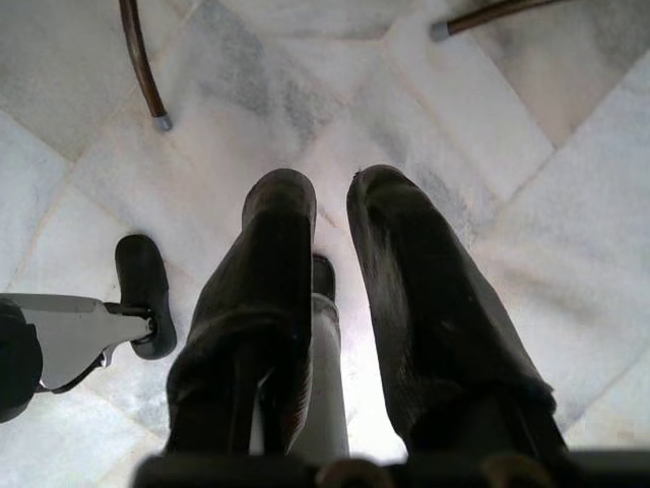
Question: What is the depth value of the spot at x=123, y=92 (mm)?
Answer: Estimated at 621 mm.

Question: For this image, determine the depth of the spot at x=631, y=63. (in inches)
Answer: The camera is 24.3 in from the spot at x=631, y=63.

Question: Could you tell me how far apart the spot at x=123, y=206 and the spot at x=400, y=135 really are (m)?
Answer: Best guess: 0.443 m.

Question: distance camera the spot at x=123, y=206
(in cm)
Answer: It's about 63.1 cm away.

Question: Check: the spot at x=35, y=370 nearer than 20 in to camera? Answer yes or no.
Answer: yes

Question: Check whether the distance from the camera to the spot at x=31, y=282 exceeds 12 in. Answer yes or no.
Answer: yes

